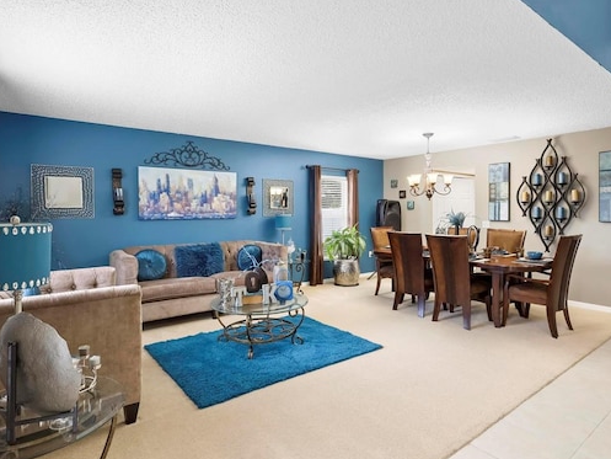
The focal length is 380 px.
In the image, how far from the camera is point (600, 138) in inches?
188

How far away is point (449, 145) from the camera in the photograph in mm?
6028

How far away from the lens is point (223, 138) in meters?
5.54

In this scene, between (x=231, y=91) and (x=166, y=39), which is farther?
(x=231, y=91)

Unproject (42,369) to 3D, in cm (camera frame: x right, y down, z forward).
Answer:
(-90, 48, 133)

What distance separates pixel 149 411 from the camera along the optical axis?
248 cm

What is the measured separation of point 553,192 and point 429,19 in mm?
4147

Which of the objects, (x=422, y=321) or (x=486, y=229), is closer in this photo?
(x=422, y=321)

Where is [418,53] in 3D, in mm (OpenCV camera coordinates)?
(776, -1208, 2559)

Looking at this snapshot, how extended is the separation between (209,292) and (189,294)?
24 cm

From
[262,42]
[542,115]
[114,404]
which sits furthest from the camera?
[542,115]

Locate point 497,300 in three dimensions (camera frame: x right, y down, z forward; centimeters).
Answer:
(205, 76, 406)

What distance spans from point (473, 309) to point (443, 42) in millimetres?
3591

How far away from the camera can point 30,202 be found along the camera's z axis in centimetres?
424

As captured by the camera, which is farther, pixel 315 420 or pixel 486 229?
pixel 486 229

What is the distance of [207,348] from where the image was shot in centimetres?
352

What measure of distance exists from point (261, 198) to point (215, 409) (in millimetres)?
3932

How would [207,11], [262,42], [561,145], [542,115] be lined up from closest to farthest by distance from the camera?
1. [207,11]
2. [262,42]
3. [542,115]
4. [561,145]

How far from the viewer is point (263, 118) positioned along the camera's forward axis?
4381mm

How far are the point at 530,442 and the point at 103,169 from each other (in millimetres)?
4933

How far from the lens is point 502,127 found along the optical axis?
15.5 feet

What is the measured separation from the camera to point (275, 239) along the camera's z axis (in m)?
6.24

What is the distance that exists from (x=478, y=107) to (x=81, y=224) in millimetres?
4669
